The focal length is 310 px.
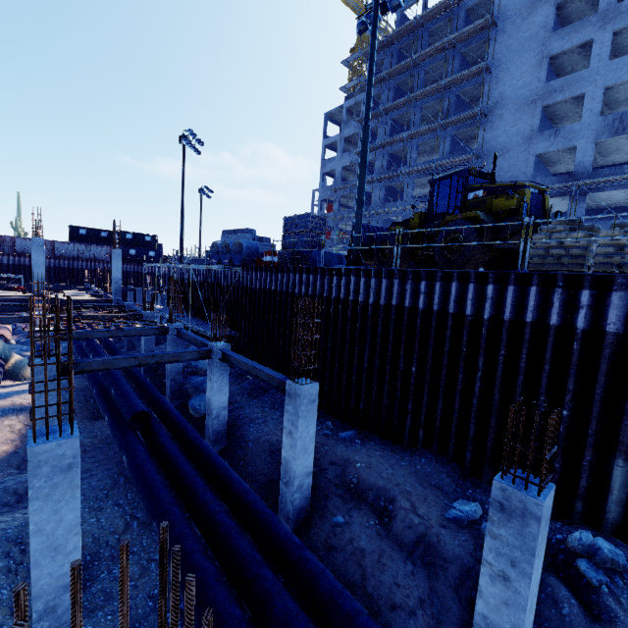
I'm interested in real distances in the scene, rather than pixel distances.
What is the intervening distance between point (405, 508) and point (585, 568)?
343cm

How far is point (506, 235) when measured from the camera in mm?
10578

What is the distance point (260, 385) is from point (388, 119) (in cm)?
3775

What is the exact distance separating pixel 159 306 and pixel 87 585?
2555 centimetres

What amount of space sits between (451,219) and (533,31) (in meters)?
29.9

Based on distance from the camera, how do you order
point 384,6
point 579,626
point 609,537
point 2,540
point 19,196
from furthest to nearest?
point 19,196 > point 384,6 > point 2,540 > point 609,537 > point 579,626

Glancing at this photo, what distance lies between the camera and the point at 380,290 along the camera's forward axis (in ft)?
37.7

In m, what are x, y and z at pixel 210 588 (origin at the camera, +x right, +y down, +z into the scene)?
(-1.81, 4.78, 5.48)

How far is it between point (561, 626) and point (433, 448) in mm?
4687

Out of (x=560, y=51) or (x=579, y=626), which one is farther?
(x=560, y=51)

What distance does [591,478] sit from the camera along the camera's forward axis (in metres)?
7.13

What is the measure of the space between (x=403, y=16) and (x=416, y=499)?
5178 centimetres

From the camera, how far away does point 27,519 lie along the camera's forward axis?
827cm

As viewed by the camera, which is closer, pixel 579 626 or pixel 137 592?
pixel 579 626

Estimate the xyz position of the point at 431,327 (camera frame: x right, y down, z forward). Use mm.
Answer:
(3696, 418, 9898)

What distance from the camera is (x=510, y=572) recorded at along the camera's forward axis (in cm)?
436

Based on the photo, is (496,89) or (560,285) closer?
(560,285)

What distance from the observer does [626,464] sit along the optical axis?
22.0 feet

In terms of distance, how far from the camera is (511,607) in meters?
4.36

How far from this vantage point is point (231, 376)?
18703mm

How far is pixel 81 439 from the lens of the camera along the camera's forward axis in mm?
12891

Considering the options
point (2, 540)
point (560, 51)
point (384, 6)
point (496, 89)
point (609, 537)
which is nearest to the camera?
point (609, 537)

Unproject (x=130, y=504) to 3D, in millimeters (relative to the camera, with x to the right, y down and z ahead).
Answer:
(-5841, 6059, 9969)
